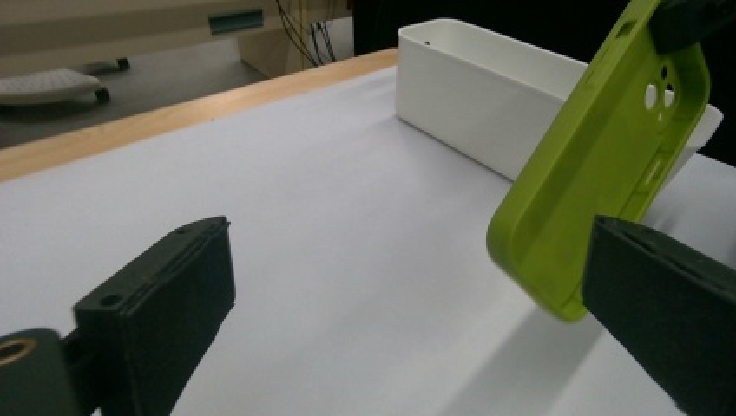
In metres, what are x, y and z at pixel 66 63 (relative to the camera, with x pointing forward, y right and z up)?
(1.162, -0.938, 0.451)

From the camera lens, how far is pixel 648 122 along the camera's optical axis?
0.201m

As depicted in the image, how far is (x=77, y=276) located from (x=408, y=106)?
0.329m

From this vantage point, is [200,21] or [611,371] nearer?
[611,371]

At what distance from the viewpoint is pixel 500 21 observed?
3.395 feet

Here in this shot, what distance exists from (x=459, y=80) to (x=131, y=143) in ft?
1.142

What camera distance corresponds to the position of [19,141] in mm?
1403

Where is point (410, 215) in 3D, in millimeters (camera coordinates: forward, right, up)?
(319, 35, -7)

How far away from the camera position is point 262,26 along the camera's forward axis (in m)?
1.492

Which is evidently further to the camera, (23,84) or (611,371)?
(23,84)

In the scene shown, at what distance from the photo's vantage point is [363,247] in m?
0.289

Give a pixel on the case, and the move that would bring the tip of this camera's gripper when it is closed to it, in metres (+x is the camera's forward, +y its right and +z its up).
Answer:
(599, 163), offset (0.067, 0.102, 0.029)

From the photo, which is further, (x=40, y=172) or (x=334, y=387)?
(x=40, y=172)

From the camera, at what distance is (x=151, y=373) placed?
2.45 inches

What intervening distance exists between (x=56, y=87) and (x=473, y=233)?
1.872 metres

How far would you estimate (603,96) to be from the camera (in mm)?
166

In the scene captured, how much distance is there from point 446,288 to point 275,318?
118 mm

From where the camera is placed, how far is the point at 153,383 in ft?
0.205
